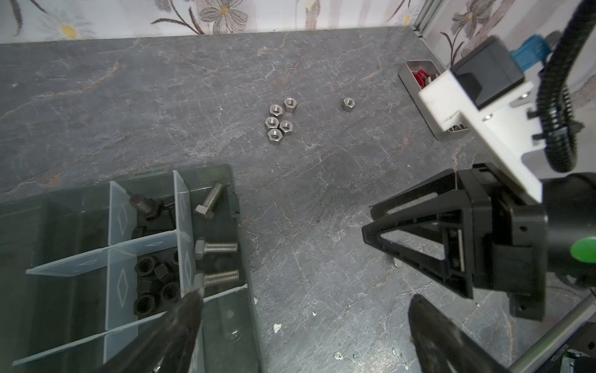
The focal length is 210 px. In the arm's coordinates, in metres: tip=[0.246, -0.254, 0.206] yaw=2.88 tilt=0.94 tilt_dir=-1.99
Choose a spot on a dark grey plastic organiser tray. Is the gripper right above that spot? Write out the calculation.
Dark grey plastic organiser tray: pixel (67, 228)
Going straight down, the gripper lands at: (271, 297)
Error right in the image ≈ -0.245 m
Error up in the image ≈ 0.071 m
Image right, in the arm's axes = (cos(yaw), sin(yaw)) = (cos(2.88), sin(2.88)) = (-0.966, 0.259)
Image up, in the arm's axes = (-sin(yaw), cos(yaw)) = (-0.259, -0.966)
Move = error right * image right + error up * image up = -0.245 * (-0.966, 0.259) + 0.071 * (-0.259, -0.966) = (0.218, -0.132) m
Target = tip + move = (0.246, -0.254) + (0.218, -0.132) = (0.464, -0.386) m
Distance to move = sqrt(0.218^2 + (-0.132)^2) = 0.255 m
Lined up (within 0.02 m)? 0.255 >= 0.02, so no
